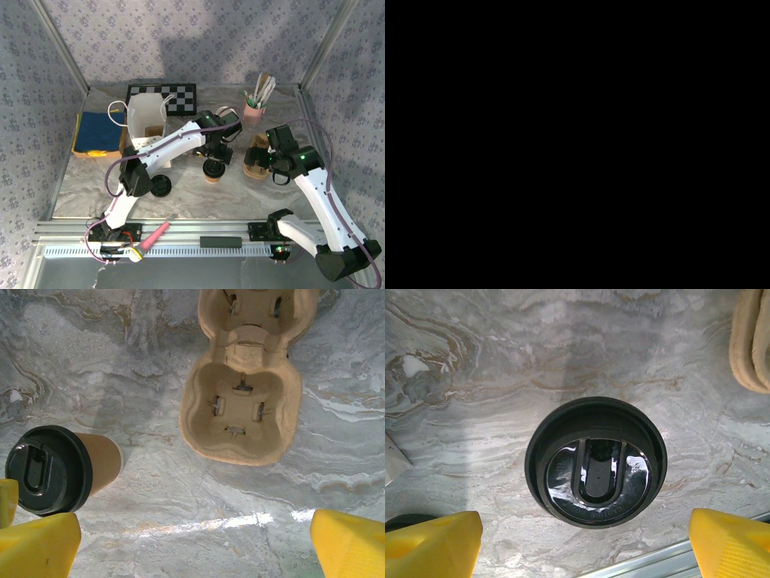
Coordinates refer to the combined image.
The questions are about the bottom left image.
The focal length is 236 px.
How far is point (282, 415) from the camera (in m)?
0.206
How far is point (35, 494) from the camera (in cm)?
20.9
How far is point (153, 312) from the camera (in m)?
0.289
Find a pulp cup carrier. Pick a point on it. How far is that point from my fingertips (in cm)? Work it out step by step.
Where the fingertips would meet: pixel (196, 522), depth: about 9.3 cm
Pulp cup carrier: pixel (240, 410), depth: about 25.3 cm
Forward = object depth - fingertip depth = 25.3 - 9.3 = 16.0 cm
Right of the fingertips: about 4.9 cm
Down from the fingertips: about -6.1 cm
Straight-line distance = sqrt(forward^2 + right^2 + down^2) = sqrt(16.0^2 + 4.9^2 + (-6.1)^2) = 17.8 cm
